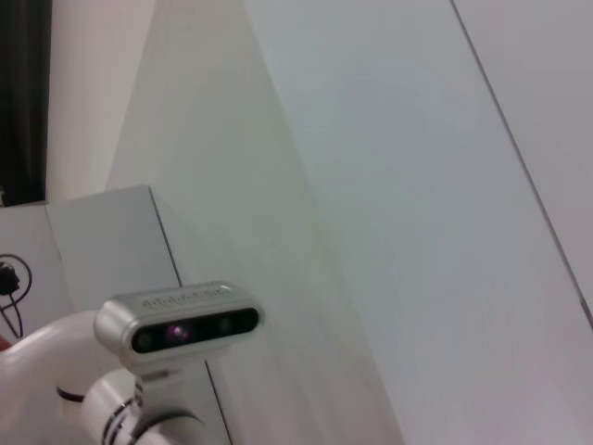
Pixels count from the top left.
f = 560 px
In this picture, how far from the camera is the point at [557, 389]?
545 mm

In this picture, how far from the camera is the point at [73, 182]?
2834 mm

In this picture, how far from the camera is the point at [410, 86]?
611 mm

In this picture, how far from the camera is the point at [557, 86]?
466 mm

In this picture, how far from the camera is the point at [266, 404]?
1383 mm

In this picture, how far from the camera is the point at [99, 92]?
2138 mm

